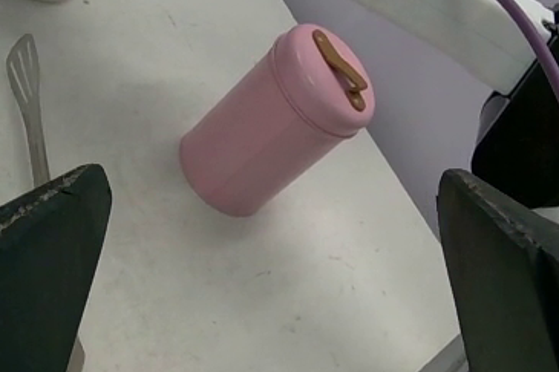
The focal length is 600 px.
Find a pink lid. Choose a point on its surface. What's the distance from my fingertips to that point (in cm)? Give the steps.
Where the fingertips would meet: pixel (269, 180), depth ≈ 14.9 cm
Pink lid: pixel (322, 77), depth ≈ 49.5 cm
Ahead = object depth − fingertip depth = 49.5 − 14.9 = 34.6 cm
Right of the fingertips ≈ 3.1 cm
Down from the fingertips ≈ -4.6 cm
Distance = √(ahead² + right² + down²) = √(34.6² + 3.1² + (-4.6)²) = 35.0 cm
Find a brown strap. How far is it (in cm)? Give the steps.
Pixel: (353, 77)
Edges: (321, 30), (365, 104)
Size in the image = √((365 − 321)² + (104 − 30)²) = 86 px
Real size ≈ 7.6 cm
Distance = focal length × real size / size in the image = 600 × 7.6 / 86 = 53.0 cm
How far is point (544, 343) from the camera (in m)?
0.086
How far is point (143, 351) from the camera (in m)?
0.428
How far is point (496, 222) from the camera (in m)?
0.106
